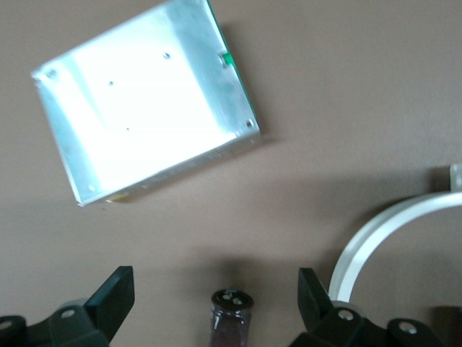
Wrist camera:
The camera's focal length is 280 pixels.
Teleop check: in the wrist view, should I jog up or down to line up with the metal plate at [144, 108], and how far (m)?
0.104 meters up

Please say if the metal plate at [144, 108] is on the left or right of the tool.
Left

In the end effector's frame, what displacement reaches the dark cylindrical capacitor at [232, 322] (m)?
0.009 meters right; 0.035 meters down; 0.016 meters forward

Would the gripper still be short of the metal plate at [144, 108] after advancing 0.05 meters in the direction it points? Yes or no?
No

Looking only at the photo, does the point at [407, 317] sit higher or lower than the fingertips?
Lower

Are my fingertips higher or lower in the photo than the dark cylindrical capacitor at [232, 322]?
Higher

